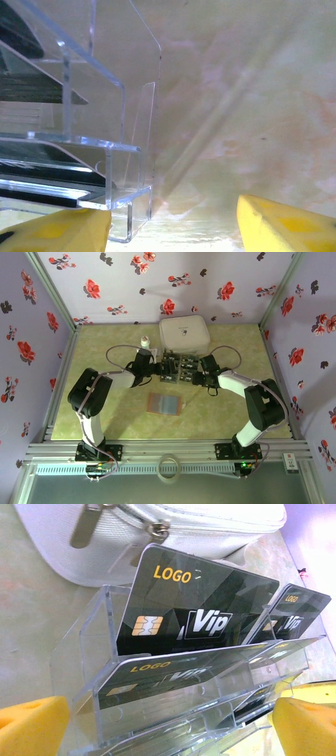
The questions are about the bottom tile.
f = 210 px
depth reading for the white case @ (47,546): 0.135 m
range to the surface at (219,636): 0.109 m
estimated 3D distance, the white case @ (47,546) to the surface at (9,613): 0.050 m
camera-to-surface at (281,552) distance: 0.502 m
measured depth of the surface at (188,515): 0.113 m
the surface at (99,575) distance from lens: 0.149 m
